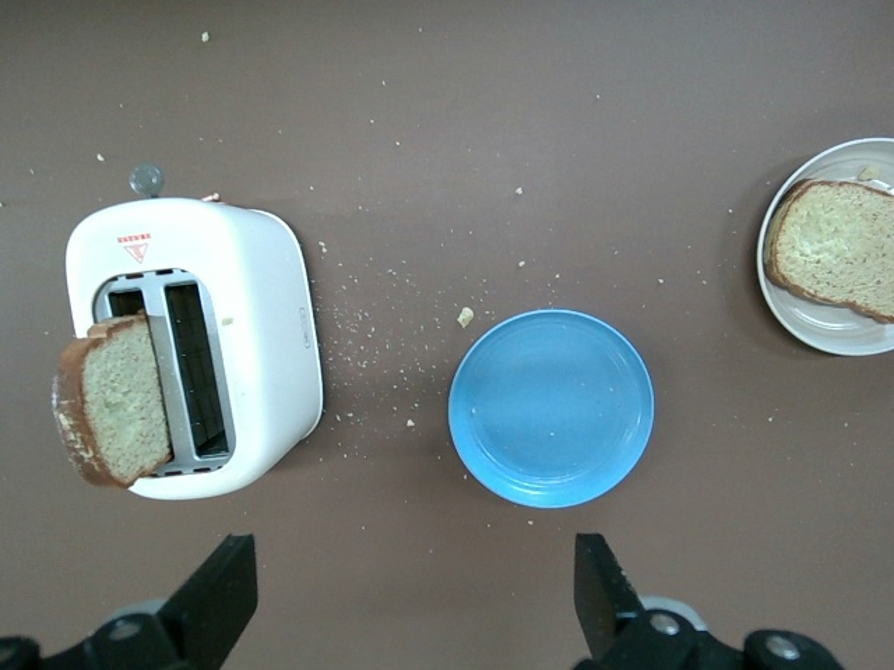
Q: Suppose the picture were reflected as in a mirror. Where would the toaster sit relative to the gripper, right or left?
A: right
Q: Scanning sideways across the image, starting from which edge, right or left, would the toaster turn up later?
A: right
